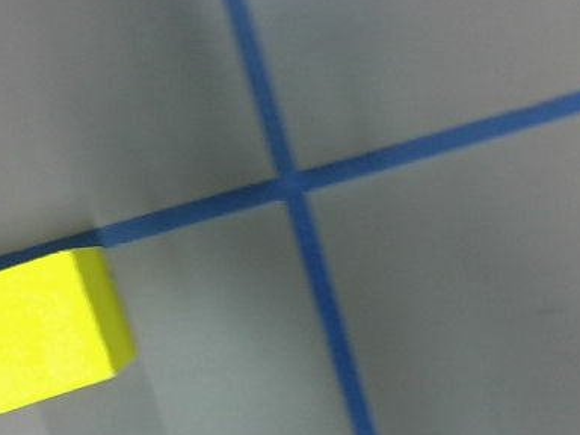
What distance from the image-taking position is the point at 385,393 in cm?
31.2

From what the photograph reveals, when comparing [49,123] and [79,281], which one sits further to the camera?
[49,123]

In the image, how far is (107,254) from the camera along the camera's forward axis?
313mm

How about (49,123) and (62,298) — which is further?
(49,123)

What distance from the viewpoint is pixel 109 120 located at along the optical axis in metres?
0.315

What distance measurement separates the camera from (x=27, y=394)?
25.9 cm

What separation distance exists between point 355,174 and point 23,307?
0.493ft

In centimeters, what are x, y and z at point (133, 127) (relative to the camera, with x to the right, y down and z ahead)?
(-7.0, -4.0, 31.5)

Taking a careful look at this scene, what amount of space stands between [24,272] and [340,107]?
0.151 meters

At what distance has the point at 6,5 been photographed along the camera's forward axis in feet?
1.037

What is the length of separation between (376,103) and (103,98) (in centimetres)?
12.2

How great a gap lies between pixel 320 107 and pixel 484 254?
99 mm

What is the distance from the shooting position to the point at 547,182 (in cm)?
31.8

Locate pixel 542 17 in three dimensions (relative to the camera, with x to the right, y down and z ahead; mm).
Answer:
(114, -90, 321)

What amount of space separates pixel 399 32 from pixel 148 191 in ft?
0.435

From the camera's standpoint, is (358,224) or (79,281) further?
(358,224)

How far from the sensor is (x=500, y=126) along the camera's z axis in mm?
318

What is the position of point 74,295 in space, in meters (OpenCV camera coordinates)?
(-0.080, 0.029, 0.261)

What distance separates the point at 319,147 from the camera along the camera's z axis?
31.7 cm

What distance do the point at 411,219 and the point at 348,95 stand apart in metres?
0.062

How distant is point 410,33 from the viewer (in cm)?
32.0
